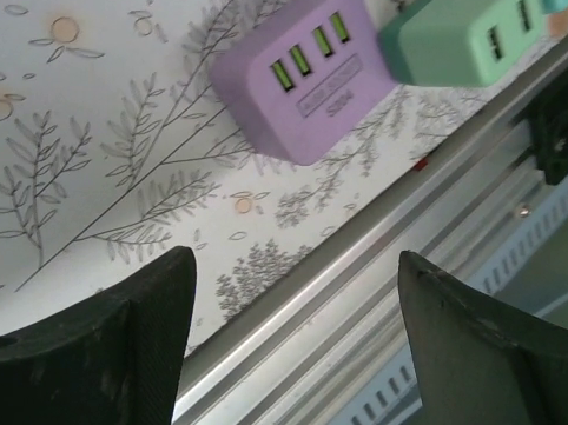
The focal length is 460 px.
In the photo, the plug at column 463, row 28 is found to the right of the gripper.
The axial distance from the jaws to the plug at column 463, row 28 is 0.062m.
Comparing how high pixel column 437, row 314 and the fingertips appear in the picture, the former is lower.
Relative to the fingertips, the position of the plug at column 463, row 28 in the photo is higher.
